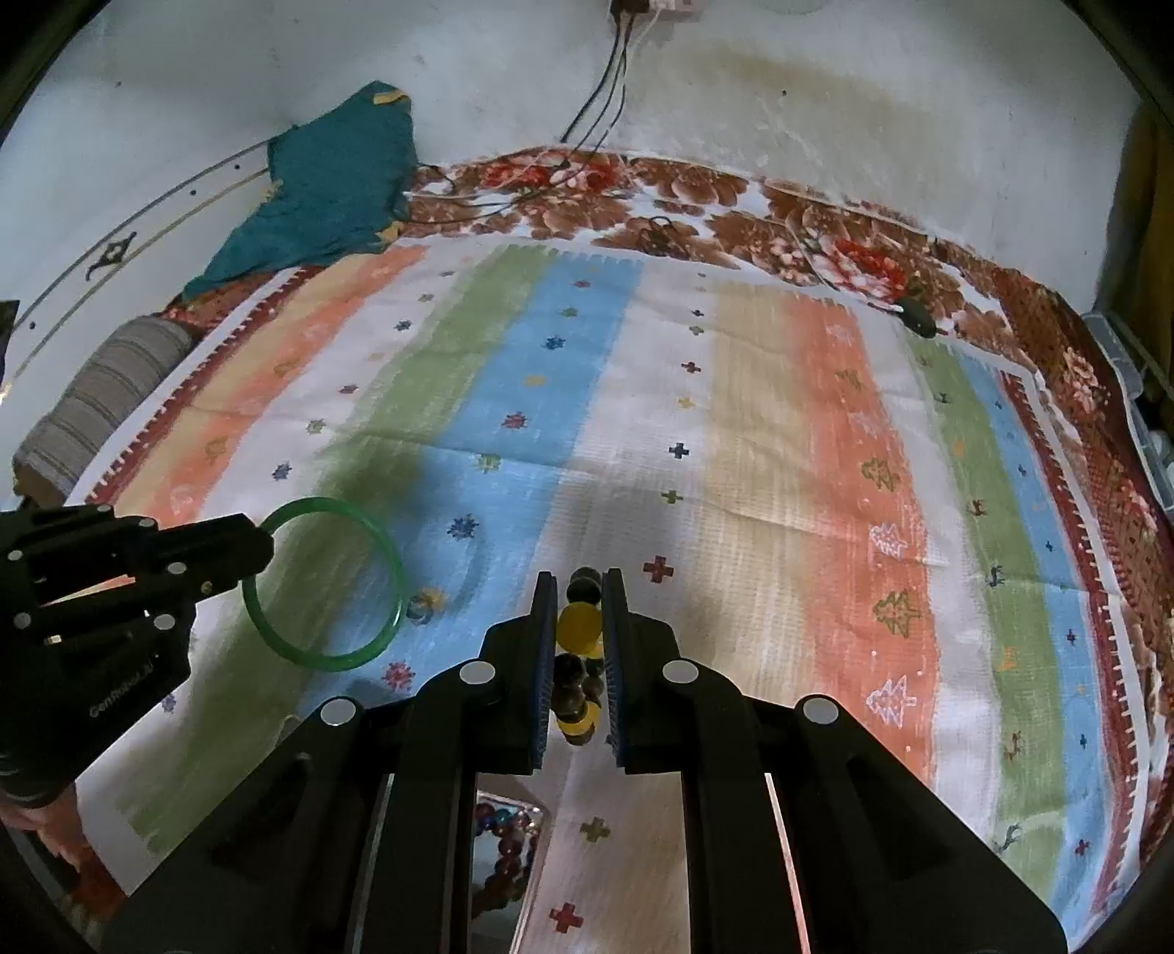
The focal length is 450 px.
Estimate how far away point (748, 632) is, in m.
0.266
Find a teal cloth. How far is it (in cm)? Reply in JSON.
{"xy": [340, 170], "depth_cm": 66.4}
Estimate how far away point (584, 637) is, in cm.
11.4
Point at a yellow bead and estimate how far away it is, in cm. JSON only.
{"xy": [580, 624], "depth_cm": 11.5}
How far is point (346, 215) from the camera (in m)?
0.636
